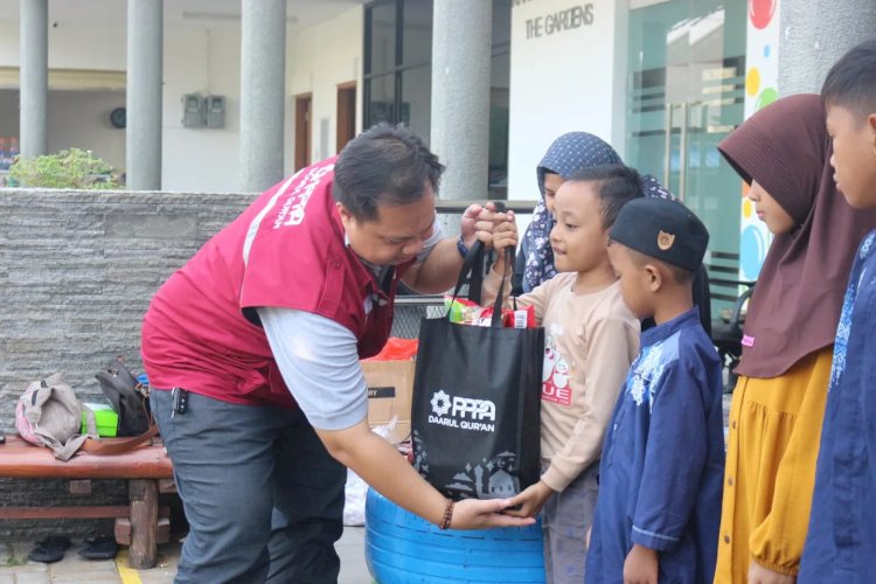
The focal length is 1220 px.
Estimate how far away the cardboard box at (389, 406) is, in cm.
487.9
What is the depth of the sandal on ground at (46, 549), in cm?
491.4
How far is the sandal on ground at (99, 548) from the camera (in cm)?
491.8
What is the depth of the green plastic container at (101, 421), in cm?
488.3
